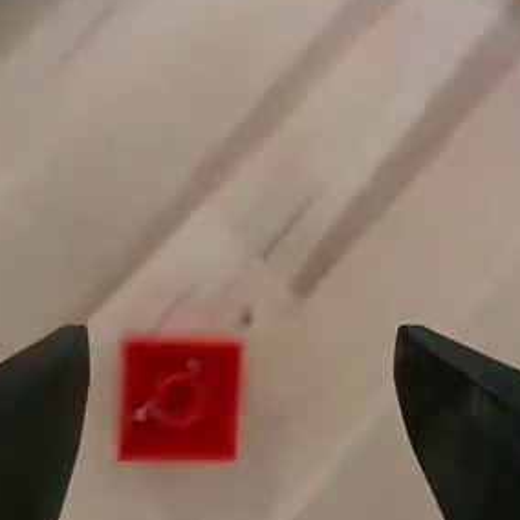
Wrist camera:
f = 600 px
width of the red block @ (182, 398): 3.5 cm.
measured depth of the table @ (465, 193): 19.2 cm.
